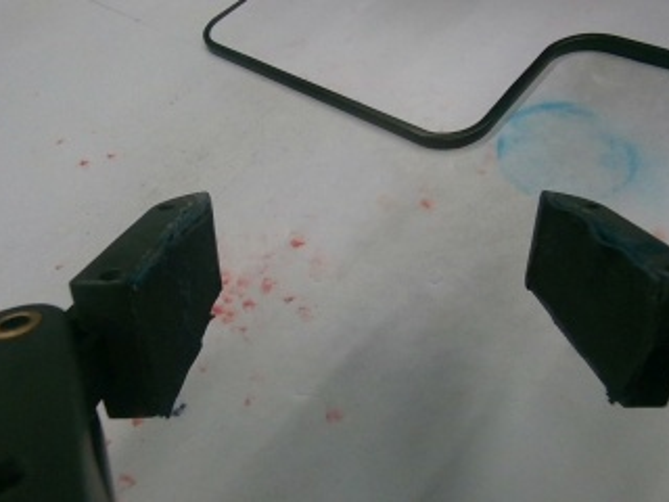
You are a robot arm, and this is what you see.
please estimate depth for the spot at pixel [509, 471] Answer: roughly 105 mm
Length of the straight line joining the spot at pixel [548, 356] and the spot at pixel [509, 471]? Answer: roughly 31 mm
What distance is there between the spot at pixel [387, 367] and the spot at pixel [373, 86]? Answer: roughly 117 mm
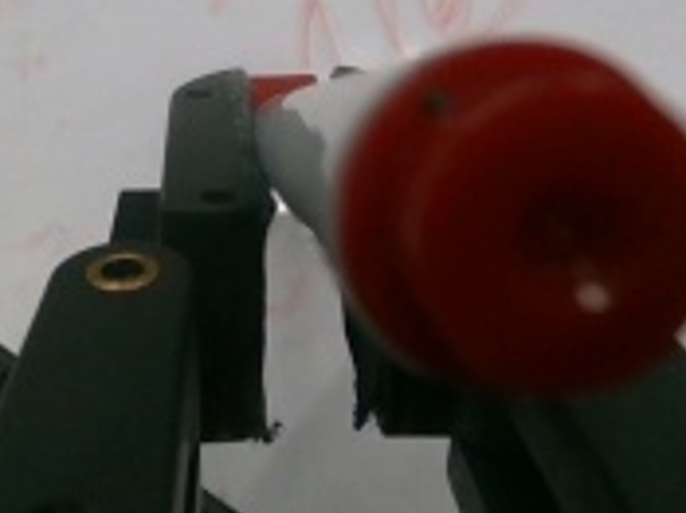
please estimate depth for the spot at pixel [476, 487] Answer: roughly 83 mm
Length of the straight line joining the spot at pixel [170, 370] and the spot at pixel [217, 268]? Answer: roughly 20 mm
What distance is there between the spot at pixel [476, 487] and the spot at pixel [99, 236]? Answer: roughly 85 mm
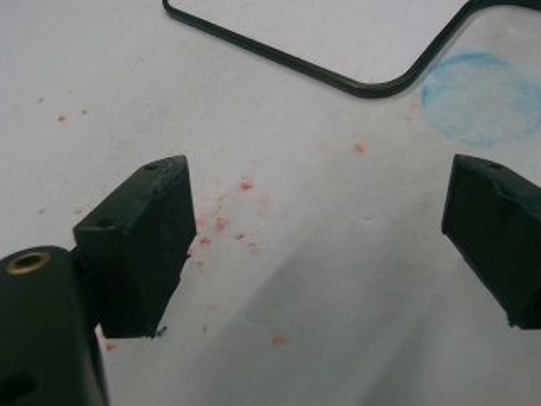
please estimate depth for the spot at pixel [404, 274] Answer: roughly 111 mm
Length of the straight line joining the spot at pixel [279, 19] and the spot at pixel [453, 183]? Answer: roughly 132 mm
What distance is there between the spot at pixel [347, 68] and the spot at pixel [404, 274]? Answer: roughly 92 mm
